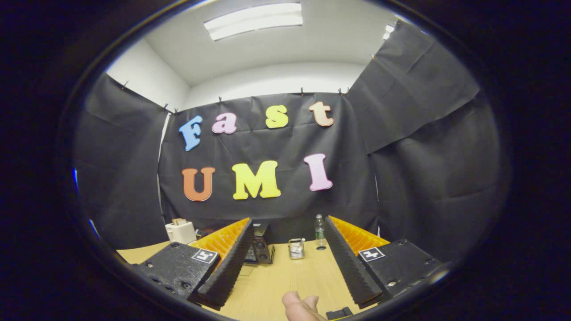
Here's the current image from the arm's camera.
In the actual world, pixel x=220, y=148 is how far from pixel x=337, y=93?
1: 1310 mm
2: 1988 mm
1
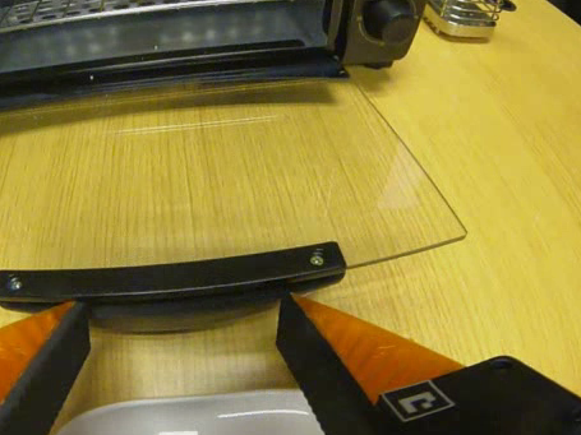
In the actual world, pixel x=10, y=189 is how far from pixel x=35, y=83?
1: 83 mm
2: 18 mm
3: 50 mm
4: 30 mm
1
